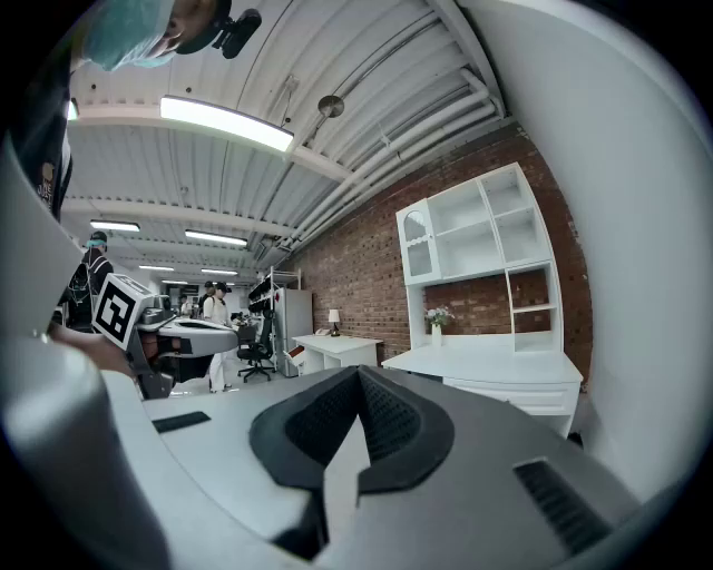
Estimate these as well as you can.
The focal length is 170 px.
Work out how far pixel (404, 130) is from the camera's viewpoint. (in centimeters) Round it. 144 cm
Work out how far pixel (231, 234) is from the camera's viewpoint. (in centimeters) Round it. 335 cm
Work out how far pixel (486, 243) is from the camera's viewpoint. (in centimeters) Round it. 108 cm
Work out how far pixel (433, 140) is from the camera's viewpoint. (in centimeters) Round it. 119 cm
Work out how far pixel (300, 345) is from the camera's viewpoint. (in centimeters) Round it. 230 cm
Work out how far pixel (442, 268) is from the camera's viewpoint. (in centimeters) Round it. 114 cm
